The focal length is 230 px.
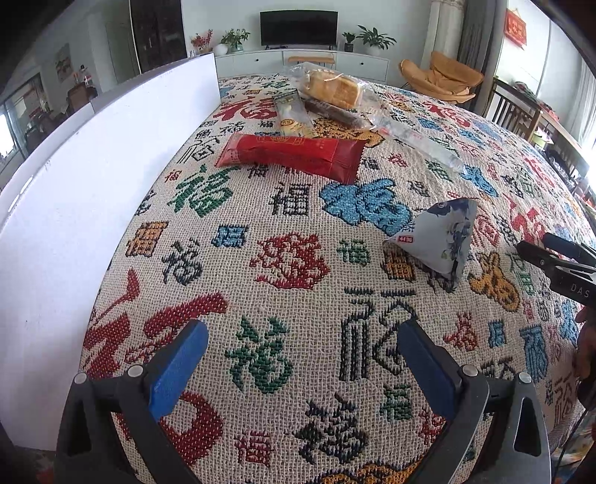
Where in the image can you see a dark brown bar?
[335, 112]

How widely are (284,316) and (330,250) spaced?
0.052m

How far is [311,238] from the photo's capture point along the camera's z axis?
153mm

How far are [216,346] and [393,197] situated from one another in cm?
17.1

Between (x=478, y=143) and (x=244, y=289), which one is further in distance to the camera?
(x=478, y=143)

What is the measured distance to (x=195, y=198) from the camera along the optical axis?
0.577 ft

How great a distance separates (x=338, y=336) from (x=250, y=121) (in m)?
0.272

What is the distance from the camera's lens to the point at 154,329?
115 mm

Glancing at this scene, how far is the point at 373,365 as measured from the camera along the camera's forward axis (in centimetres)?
10.8

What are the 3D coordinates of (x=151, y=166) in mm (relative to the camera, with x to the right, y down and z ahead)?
(-148, -89, 179)

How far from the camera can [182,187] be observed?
18.5 cm

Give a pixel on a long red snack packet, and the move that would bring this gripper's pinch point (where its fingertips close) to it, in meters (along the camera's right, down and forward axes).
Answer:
(294,155), offset (-0.005, -0.114, 0.038)

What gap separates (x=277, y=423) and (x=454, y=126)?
0.487 meters

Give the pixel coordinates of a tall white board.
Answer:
(93, 179)

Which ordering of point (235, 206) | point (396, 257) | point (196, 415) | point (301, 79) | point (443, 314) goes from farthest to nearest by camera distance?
point (301, 79)
point (235, 206)
point (396, 257)
point (443, 314)
point (196, 415)

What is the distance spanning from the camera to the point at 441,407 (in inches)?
2.24

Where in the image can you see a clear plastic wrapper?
(421, 143)

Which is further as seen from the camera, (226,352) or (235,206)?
(235,206)

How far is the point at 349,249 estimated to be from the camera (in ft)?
0.487

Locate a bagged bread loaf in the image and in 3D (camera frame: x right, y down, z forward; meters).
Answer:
[332,88], at (0.042, -0.229, 0.250)

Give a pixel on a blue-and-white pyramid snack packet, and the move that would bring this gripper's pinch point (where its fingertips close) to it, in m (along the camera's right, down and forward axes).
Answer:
(440,238), offset (0.084, -0.045, -0.010)

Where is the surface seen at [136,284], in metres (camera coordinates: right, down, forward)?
(-0.116, 0.020, 0.130)

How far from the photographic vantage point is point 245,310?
12.5 centimetres
